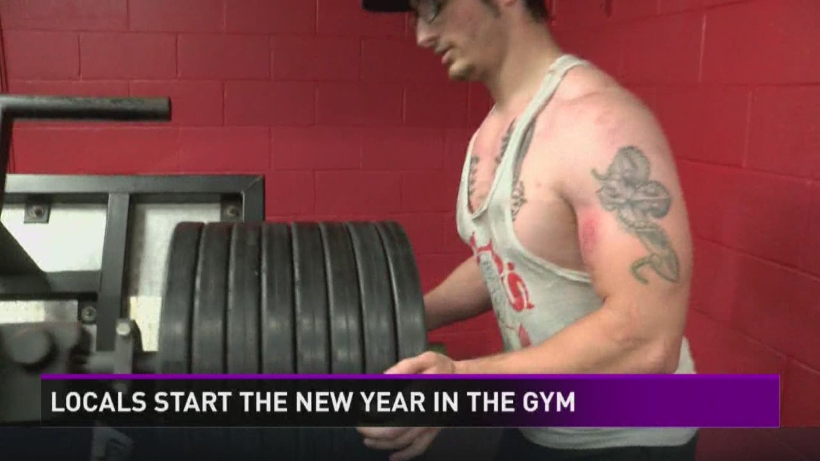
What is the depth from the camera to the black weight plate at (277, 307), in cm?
83.4
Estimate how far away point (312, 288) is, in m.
0.841
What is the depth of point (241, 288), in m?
0.827
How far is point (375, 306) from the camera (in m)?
0.858
